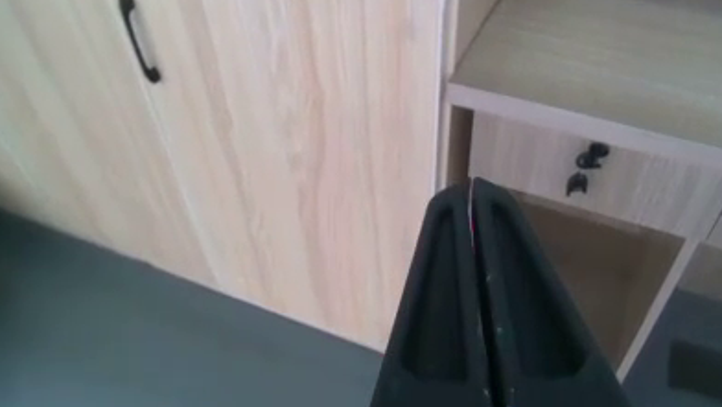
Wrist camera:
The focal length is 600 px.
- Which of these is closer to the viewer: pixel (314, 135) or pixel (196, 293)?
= pixel (314, 135)
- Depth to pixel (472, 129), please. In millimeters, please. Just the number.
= 609
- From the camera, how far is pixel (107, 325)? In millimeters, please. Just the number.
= 1064
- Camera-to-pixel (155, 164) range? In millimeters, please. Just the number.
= 856
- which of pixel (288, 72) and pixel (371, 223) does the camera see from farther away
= pixel (371, 223)
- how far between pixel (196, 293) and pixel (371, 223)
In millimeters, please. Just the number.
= 480
